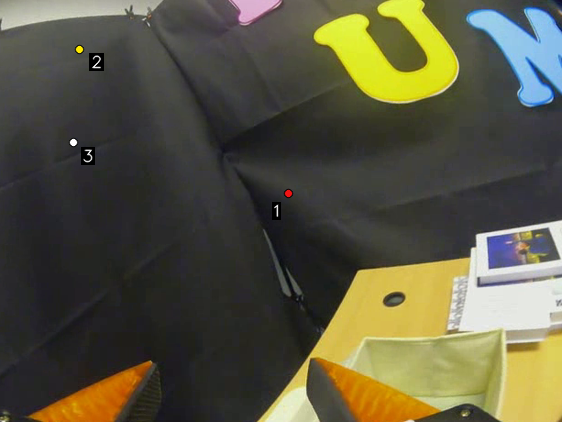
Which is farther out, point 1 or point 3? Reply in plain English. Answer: It would be point 1.
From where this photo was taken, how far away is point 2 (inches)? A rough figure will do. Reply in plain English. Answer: Approximately 27 in.
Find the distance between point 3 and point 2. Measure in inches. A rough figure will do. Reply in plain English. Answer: Best guess: 17 in.
